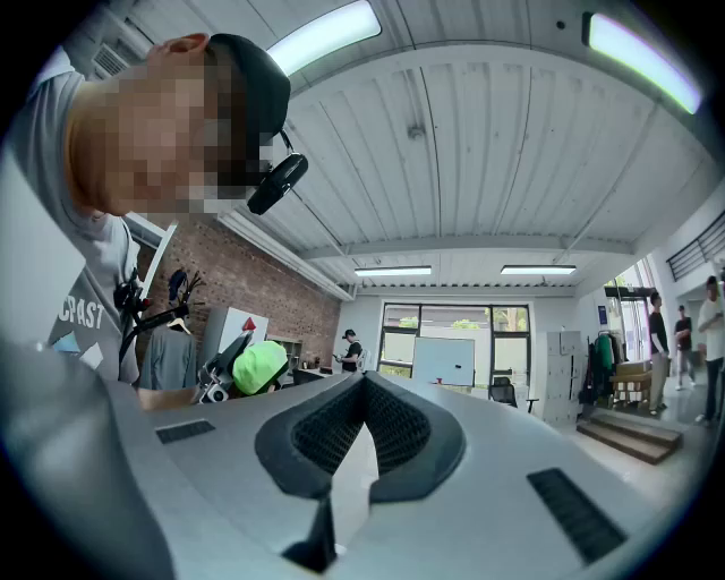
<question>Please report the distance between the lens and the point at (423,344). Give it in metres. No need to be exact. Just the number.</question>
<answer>2.72</answer>
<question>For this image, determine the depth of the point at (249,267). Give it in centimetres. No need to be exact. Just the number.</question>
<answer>214</answer>
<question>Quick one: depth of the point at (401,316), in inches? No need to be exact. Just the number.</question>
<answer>136</answer>
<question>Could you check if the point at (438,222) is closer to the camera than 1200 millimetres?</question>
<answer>No</answer>
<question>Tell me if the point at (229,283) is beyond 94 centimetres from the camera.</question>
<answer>Yes</answer>
